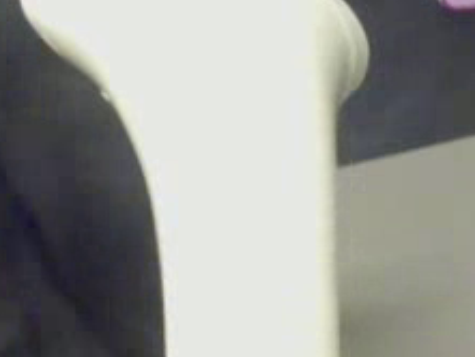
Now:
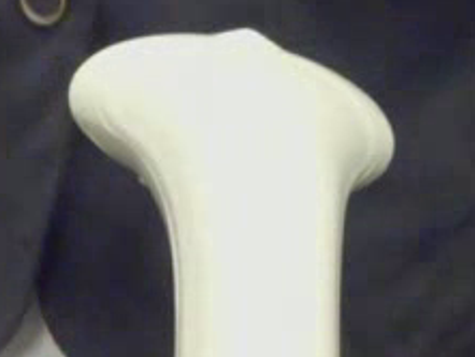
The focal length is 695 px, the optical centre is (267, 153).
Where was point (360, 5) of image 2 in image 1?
out of view
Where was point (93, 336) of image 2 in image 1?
out of view
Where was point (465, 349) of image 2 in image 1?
out of view
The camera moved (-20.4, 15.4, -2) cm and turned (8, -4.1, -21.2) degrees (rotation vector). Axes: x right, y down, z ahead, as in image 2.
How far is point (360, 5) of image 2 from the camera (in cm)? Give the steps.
In image 1: out of view, so can't triangulate
Estimated depth ≈ 26.3 cm
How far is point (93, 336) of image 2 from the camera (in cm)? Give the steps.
In image 1: out of view, so can't triangulate
Estimated depth ≈ 28.9 cm
